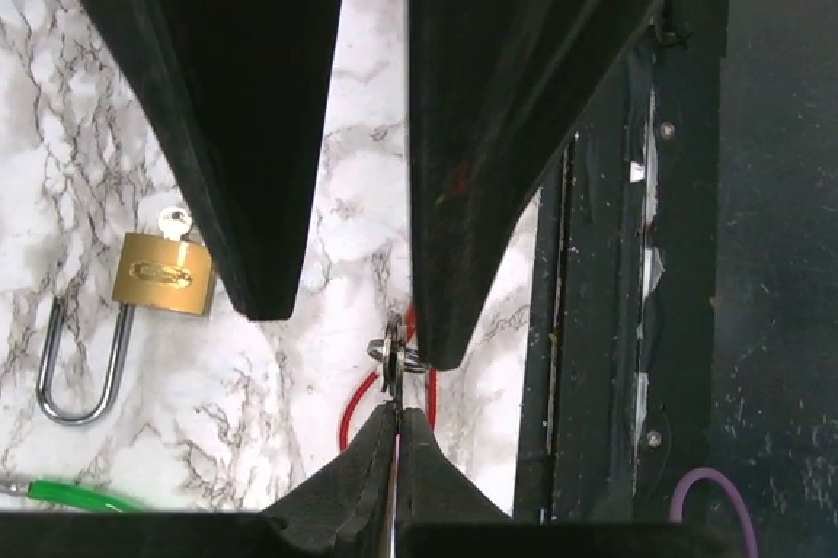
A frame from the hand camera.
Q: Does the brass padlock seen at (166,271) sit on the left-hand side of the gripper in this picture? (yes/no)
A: Yes
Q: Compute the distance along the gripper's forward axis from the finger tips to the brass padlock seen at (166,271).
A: About 187 mm
